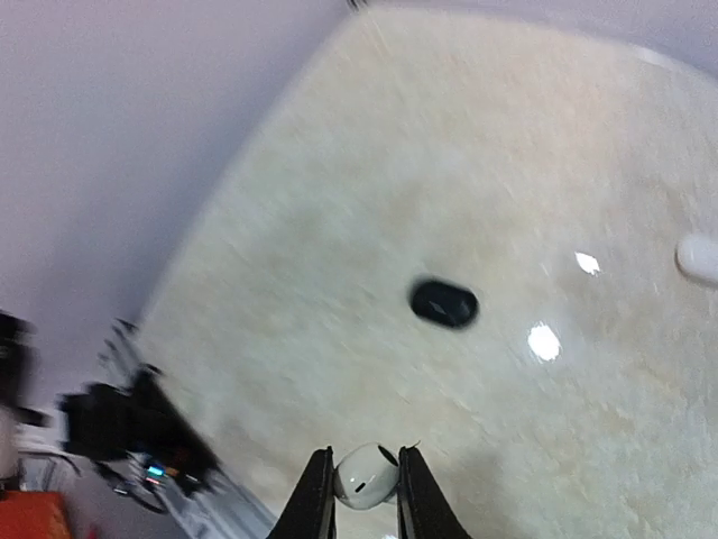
Input: How far back from the lens is the spot at pixel x=649, y=504?
A) 57 millimetres B) 140 millimetres C) 220 millimetres D) 90 millimetres
Output: C
Input: Determine the distance from the spot at pixel x=543, y=197 to the spot at pixel x=649, y=504.
A) 534 millimetres B) 313 millimetres
Output: B
Input: How much more depth does the spot at pixel x=162, y=120 have than the spot at pixel x=543, y=197?
A) 111 millimetres B) 57 millimetres
Output: A
Input: Tell me how far it is between the spot at pixel x=489, y=99 and the spot at pixel x=220, y=36.
A) 394 millimetres B) 775 millimetres
Output: A
Input: Give me the depth of the spot at pixel x=489, y=99.
A) 879 millimetres B) 605 millimetres C) 1275 millimetres D) 417 millimetres
Output: D
